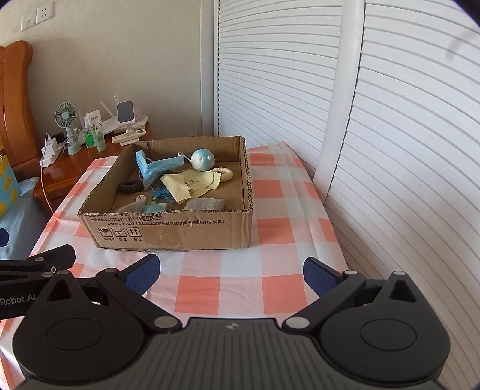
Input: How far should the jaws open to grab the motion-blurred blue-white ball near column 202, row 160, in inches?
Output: 1.9 inches
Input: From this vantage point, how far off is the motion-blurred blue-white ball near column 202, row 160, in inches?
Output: 17.0 inches
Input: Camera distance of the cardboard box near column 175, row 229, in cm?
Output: 29.0 centimetres
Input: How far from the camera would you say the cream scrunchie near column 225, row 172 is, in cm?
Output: 44.4 centimetres
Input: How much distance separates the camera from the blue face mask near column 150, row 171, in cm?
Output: 39.0 centimetres
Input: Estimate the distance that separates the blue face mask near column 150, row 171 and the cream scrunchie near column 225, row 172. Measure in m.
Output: 0.147 metres
